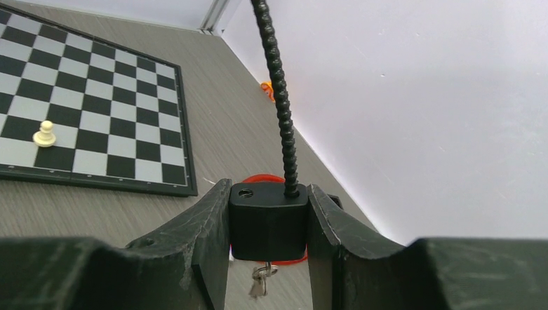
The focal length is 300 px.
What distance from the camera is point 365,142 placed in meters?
0.700

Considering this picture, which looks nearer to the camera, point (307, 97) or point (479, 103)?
point (479, 103)

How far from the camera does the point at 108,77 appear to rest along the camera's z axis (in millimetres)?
487

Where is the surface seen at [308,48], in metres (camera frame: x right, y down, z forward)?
(0.084, -0.261, 0.742)

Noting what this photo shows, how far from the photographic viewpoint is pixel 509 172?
55.0cm

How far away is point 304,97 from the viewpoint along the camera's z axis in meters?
0.772

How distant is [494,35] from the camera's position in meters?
0.531

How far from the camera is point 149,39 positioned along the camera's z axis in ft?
2.159

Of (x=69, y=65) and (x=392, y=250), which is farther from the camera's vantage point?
(x=69, y=65)

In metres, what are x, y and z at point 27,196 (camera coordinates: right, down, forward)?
(-0.272, 0.045, 0.332)

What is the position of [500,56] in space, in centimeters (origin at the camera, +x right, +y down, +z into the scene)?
(40.3, -17.5, 53.1)

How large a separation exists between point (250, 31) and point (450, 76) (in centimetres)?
51.7

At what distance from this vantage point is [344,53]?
69.3 cm

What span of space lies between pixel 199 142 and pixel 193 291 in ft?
1.596

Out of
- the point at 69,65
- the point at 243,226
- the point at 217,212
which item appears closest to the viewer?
the point at 217,212

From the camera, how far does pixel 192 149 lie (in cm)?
52.1

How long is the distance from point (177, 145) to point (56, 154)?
16.1 centimetres

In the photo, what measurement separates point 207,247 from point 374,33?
2.206 ft

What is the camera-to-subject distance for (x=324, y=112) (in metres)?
0.747

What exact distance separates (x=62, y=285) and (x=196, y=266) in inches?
1.78

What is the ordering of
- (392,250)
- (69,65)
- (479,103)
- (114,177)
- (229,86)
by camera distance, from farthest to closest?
(229,86)
(479,103)
(69,65)
(114,177)
(392,250)

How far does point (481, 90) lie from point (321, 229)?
0.606 m

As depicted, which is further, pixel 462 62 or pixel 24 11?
pixel 462 62
